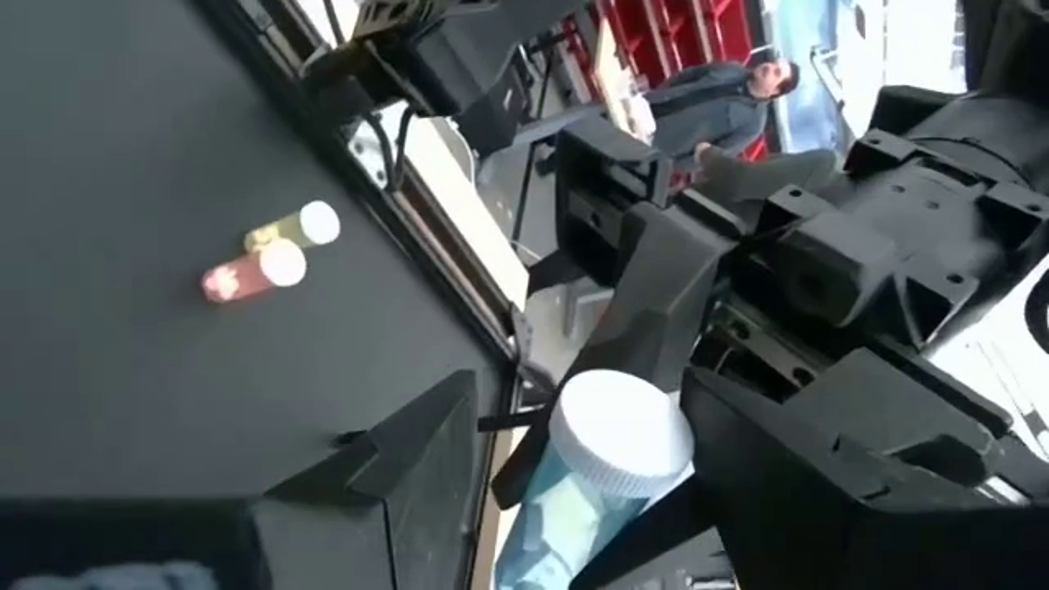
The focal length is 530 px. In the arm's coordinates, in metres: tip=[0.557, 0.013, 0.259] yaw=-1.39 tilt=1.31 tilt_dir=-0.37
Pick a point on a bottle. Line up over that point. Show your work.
Bottle: pixel (564, 490)
Spot straight below the gripper: (578, 388)
Error right in the picture ≈ -0.002 m
Error up in the picture ≈ -0.020 m
Picture right, in the arm's axes = (cos(yaw), sin(yaw)) = (cos(-1.39), sin(-1.39)) = (0.180, -0.984)
Picture up, in the arm's axes = (-sin(yaw), cos(yaw)) = (0.984, 0.180)
Move = error right * picture right + error up * picture up = -0.002 * (0.180, -0.984) + (-0.020) * (0.984, 0.180) = (-0.020, -0.002) m
New position = tip + move = (0.557, 0.013) + (-0.020, -0.002) = (0.537, 0.011) m
Distance to move = sqrt((-0.020)^2 + (-0.002)^2) = 0.02010 m
Lined up already (within 0.02 m)? 0.02010 >= 0.02, so no
